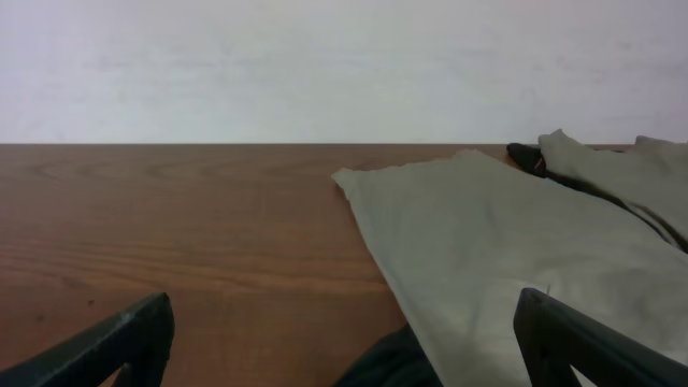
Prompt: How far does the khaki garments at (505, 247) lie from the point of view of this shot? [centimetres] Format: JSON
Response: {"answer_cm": 34.4}

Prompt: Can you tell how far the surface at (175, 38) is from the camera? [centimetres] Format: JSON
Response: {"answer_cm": 53.3}

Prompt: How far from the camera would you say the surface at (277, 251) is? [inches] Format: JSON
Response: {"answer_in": 14.6}

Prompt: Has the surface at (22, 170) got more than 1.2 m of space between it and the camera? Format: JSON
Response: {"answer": false}

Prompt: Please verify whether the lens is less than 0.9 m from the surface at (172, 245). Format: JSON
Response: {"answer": true}

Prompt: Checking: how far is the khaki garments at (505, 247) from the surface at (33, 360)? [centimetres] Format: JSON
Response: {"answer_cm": 35.8}

